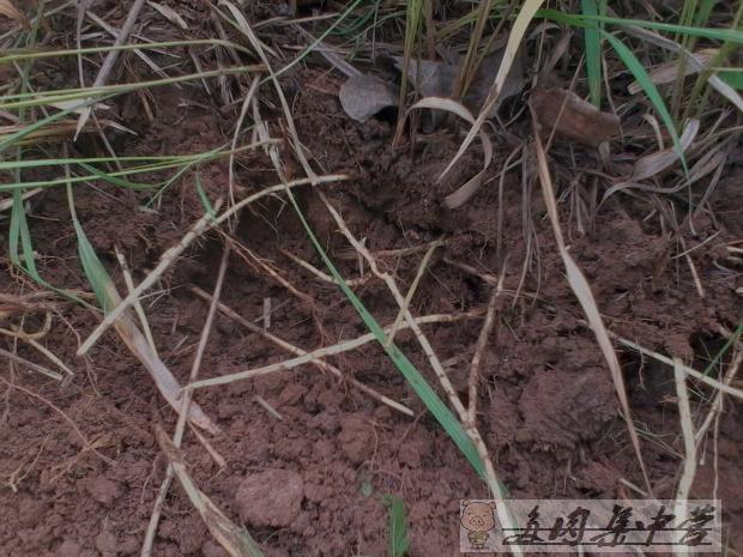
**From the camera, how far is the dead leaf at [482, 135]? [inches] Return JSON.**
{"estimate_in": 20.3}

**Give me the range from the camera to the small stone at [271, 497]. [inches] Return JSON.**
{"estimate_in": 18.9}

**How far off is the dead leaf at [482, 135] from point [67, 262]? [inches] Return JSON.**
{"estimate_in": 11.9}

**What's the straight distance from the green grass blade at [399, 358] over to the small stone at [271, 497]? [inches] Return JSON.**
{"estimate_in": 4.7}

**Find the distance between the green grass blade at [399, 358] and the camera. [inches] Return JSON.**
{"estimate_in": 20.0}

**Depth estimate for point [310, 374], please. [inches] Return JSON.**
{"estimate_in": 21.1}

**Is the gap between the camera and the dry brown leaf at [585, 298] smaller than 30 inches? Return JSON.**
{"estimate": true}

